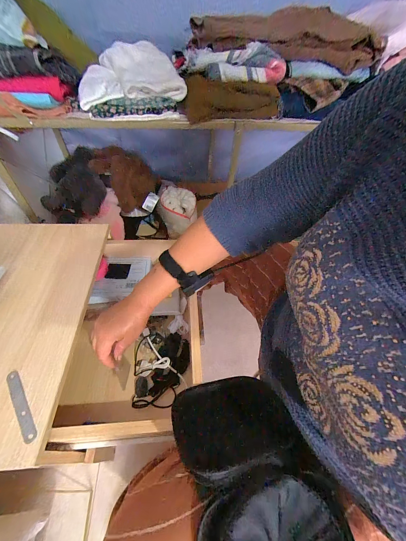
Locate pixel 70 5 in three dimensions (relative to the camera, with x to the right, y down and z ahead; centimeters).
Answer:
(-41.3, -82.5, 68.8)

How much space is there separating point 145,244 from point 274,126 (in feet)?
1.590

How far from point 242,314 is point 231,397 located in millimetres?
548

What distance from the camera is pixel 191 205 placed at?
90.0cm

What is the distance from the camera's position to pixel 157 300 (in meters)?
0.381

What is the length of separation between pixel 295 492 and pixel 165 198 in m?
0.902

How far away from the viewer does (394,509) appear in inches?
5.62

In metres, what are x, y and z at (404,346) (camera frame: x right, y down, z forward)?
(0.135, 0.051, 0.149)

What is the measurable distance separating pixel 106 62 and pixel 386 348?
0.851 m

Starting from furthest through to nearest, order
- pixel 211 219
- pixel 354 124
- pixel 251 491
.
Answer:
pixel 211 219 → pixel 251 491 → pixel 354 124

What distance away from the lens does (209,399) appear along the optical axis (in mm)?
317

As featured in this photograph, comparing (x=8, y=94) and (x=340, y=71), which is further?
(x=340, y=71)

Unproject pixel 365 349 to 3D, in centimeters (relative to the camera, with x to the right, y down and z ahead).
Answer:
(12.4, 6.1, 16.9)

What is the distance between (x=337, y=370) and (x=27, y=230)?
0.681 meters

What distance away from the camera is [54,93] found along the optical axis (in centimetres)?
53.4

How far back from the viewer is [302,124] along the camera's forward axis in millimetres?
621

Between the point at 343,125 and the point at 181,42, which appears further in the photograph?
the point at 181,42

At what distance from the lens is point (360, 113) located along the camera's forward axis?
18.3 cm

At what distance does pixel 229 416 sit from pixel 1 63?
793mm

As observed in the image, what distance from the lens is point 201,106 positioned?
57.5 cm

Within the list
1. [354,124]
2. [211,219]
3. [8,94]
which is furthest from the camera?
[8,94]

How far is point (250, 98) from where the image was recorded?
570mm

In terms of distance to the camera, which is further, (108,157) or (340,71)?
(108,157)
